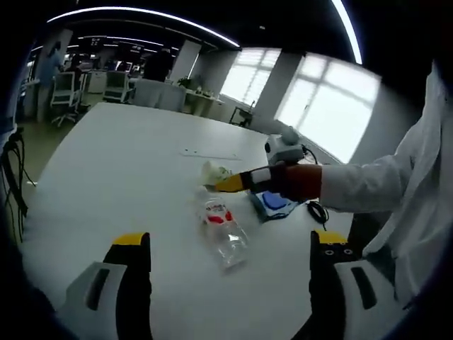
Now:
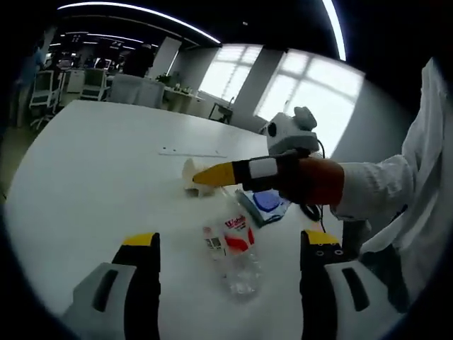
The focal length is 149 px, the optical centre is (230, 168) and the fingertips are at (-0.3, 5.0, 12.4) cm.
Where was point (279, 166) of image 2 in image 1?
[272, 173]
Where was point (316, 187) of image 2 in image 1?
[299, 186]
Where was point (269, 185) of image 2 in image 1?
[265, 188]
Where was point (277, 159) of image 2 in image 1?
[271, 168]
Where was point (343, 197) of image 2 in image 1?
[322, 192]
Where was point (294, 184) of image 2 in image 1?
[283, 185]
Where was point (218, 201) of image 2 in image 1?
[230, 197]
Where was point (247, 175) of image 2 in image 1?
[251, 181]
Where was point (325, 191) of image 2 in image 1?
[307, 189]
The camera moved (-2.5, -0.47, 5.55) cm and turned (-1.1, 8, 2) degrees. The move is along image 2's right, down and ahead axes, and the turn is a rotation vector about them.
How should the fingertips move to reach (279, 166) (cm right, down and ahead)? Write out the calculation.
Same point in image 1: (272, 173)
Lens distortion: small
Corrected for the turn = (272, 173) rotated by (1.1, -8, -2) degrees = (250, 169)
Parallax in x = 250 - 279 = -29 px
Pixels from centre = 250 - 230 = 20 px
Depth = (focal length × move right - pixels from centre × move ahead) / parallax = (149 × (-2.5) - 20 × 5.55) / (-29) = (-372.5 - 111) / (-29) = -483.5 / (-29) = 16.7 cm
Right of the camera ≈ 5.7 cm
Down from the camera ≈ -0.2 cm
From the fingertips = (right, down, depth) - fingertips = (5.7, -0.2, 16.7) - (-0.3, 5.0, 12.4) = (6.0, -5.2, 4.3) cm
Between the fingers? no
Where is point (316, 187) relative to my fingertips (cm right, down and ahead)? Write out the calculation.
Same point in image 1: (299, 186)
Lens distortion: too large to triangulate
Depth ≈ 17.7 cm
Right of the camera ≈ 11.5 cm
Down from the camera ≈ 2.6 cm
From the fingertips = (right, down, depth) - fingertips = (11.5, 2.6, 17.7) - (-0.3, 5.0, 12.4) = (11.8, -2.4, 5.3) cm
Between the fingers? no
